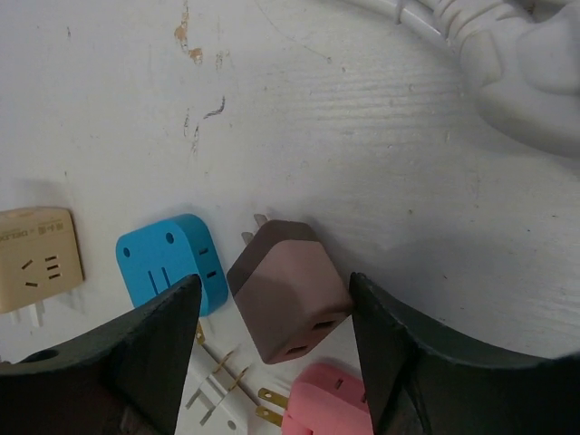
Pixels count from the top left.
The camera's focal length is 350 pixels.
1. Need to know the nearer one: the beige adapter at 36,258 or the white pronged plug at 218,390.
The white pronged plug is nearer.
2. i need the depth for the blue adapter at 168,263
About 18.6 centimetres.
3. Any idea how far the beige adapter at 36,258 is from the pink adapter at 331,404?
Around 20.5 centimetres.
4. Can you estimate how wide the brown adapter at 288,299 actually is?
I'd estimate 4.4 centimetres.
